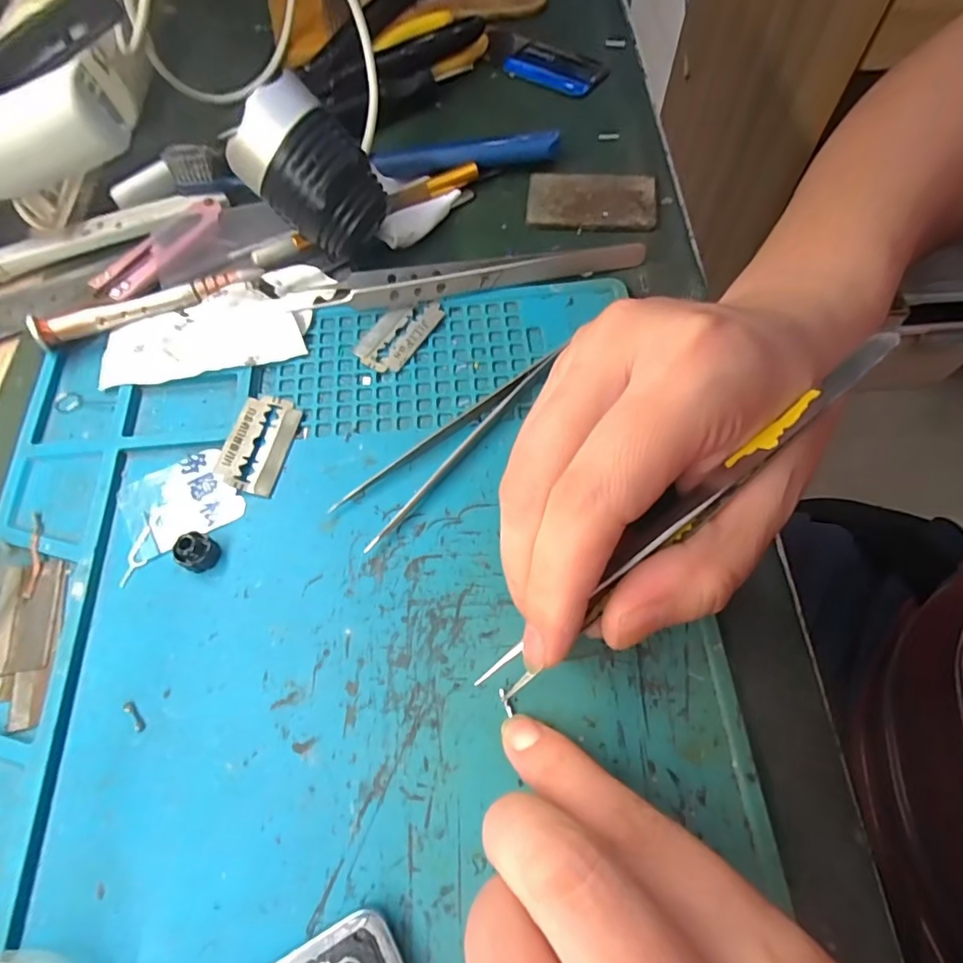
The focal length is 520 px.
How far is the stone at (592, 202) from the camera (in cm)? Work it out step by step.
Endpoints: (527, 200), (657, 203)
Physical size: about 6.3 cm
Size in pixels = sqrt((657 - 527)^2 + (203 - 200)^2) = 130 px
Depth = focal length * physical size / size in pixels = 520 * 6.3 / 130 = 25.2 cm
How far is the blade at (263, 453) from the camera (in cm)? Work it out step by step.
Endpoints: (277, 397), (237, 491)
Physical size: about 3.9 cm
Size in pixels = sqrt((277 - 237)^2 + (491 - 397)^2) = 102 px
Depth = focal length * physical size / size in pixels = 520 * 3.9 / 102 = 19.9 cm
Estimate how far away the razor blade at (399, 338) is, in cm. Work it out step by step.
Endpoints: (437, 302), (373, 371)
Physical size: about 4.0 cm
Size in pixels = sqrt((437 - 373)^2 + (371 - 302)^2) = 94 px
Depth = focal length * physical size / size in pixels = 520 * 4.0 / 94 = 22.1 cm
